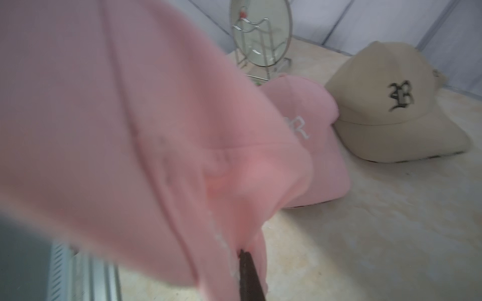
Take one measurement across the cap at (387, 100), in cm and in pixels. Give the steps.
Real size: about 18.9 cm
Edges: (366, 47), (412, 159)
Size in the image = sqrt((412 - 366)^2 + (159 - 47)^2) = 121 px
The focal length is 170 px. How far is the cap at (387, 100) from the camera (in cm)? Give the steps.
Depth = focal length * real size / size in the image = 170 * 18.9 / 121 = 26.6 cm
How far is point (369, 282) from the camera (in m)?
0.21
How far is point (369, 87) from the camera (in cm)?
28.3
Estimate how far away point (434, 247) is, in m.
0.21
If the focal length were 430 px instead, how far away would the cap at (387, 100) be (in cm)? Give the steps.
Depth = focal length * real size / size in the image = 430 * 18.9 / 121 = 67.2 cm
